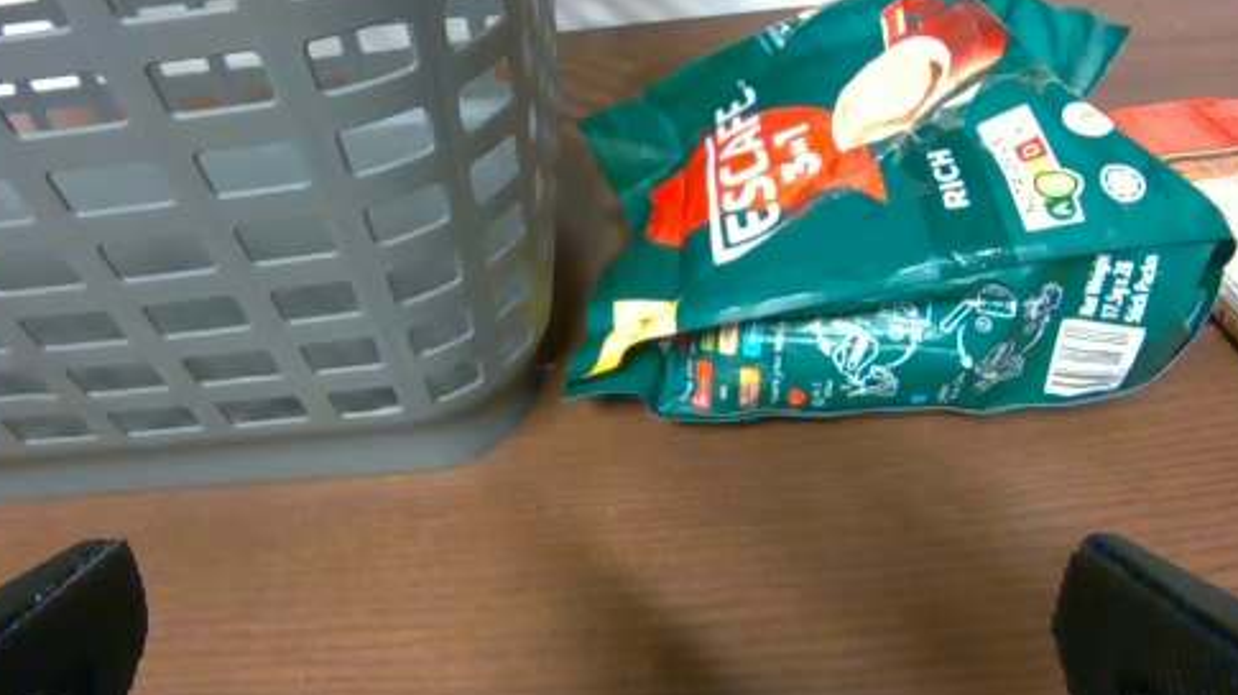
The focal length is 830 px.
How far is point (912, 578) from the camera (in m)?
0.25
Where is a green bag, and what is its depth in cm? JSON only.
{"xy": [920, 246], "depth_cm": 25.2}
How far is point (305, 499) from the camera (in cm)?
30.2
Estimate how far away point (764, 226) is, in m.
0.31
